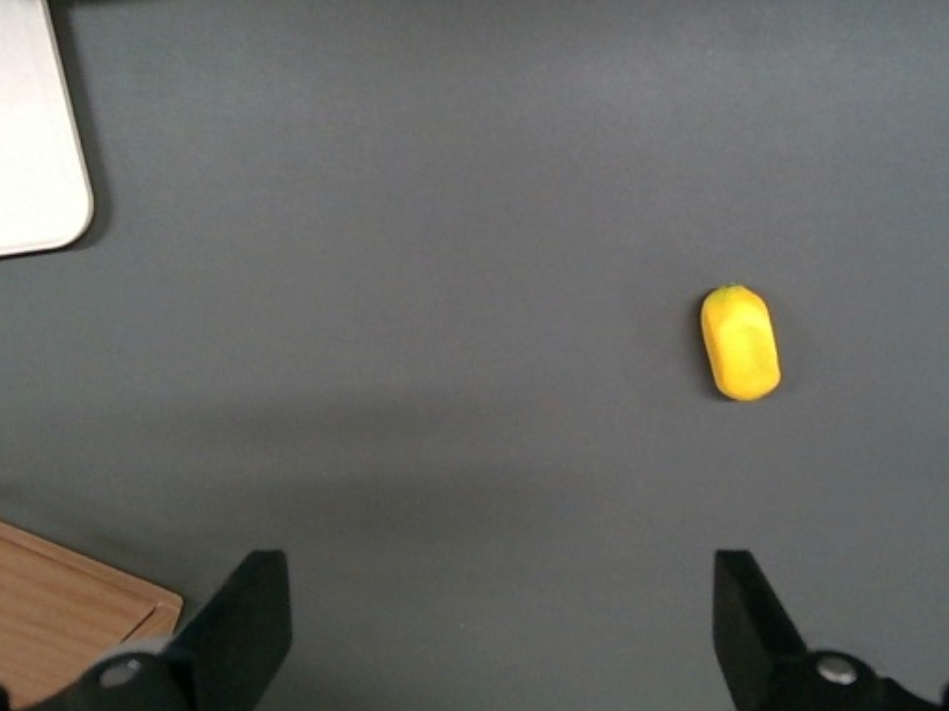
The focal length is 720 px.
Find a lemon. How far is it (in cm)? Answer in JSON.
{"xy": [740, 343], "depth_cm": 48.7}
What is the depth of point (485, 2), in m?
0.488
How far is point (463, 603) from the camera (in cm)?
57.2
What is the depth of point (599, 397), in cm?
54.0
